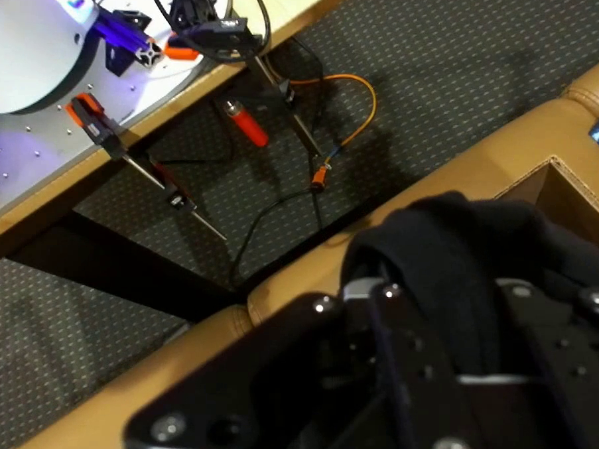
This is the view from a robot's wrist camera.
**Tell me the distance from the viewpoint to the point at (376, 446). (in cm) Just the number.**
8

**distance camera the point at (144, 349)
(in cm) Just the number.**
130

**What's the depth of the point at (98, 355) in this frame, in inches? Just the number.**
53

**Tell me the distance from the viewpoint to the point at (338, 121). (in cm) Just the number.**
135

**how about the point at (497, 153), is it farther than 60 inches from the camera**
no

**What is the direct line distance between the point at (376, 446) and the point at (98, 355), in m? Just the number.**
1.41

